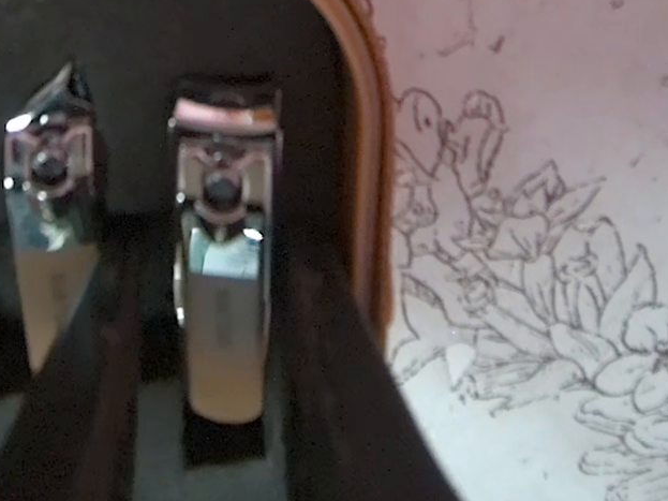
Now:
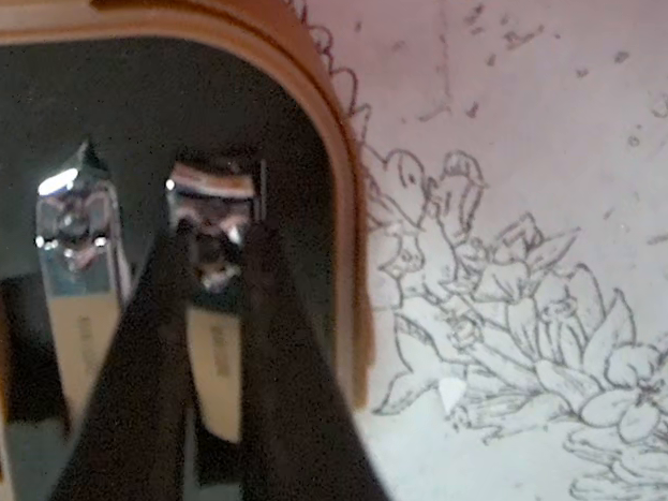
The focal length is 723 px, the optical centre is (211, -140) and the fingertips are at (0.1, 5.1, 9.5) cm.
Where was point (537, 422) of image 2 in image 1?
[549, 391]
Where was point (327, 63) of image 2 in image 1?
out of view
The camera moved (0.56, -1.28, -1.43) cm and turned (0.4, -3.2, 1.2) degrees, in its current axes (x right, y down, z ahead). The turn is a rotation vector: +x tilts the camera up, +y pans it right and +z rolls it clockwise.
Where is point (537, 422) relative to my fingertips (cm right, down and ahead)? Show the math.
Same point in image 1: (549, 391)
Lens distortion: small
Without the rotation = (549, 391) rotated by (-0.4, 3.2, -1.2) degrees = (613, 406)
Shift in x = 613 - 537 = 76 px
Pixels from centre = 613 - 211 = 402 px
Depth = (focal length * move right - pixels from centre * move ahead) / shift = (723 * 0.56 - 402 * (-1.43)) / 76 = (404.88 - (-574.86)) / 76 = 979.74 / 76 = 12.9 cm
Right of the camera ~ 5.8 cm
Down from the camera ~ 9.4 cm
Offset = (right, down, depth) - fingertips = (5.8, 9.4, 12.9) - (0.1, 5.1, 9.5) = (5.7, 4.3, 3.4) cm
Between the fingers? no
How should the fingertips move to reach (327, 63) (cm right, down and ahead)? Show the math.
Same point in image 1: out of view, so can't triangulate
Depth ~ 11.3 cm
Right of the camera ~ 1.8 cm
Down from the camera ~ 3.0 cm
Offset = (right, down, depth) - fingertips = (1.8, 3.0, 11.3) - (0.1, 5.1, 9.5) = (1.7, -2.1, 1.8) cm
Between the fingers? no
